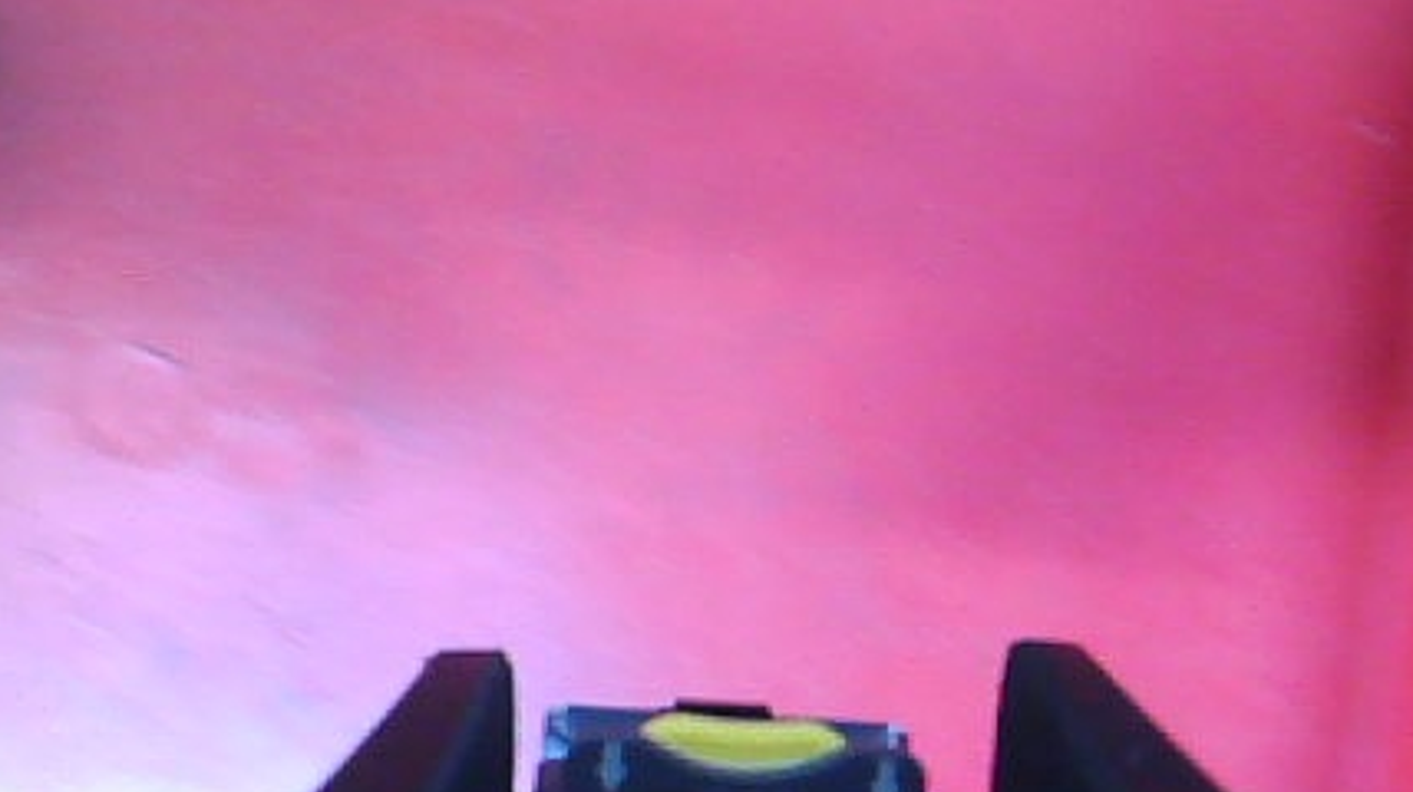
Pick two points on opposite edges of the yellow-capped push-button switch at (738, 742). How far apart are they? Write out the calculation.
Real size ≈ 1.2 cm
Endpoints: (644, 736), (842, 750)
Apparent size = √((842 − 644)² + (750 − 736)²) = 198 px
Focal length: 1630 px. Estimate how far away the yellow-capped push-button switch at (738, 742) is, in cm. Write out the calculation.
Distance = focal length × real size ÷ apparent size = 1630 × 1.2 ÷ 198 = 9.9 cm
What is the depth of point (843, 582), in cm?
23.3
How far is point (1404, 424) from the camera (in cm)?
22.9
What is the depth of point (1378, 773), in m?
0.229
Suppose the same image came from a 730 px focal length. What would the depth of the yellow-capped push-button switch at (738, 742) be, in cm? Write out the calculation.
Distance = focal length × real size ÷ apparent size = 730 × 1.2 ÷ 198 = 4.4 cm
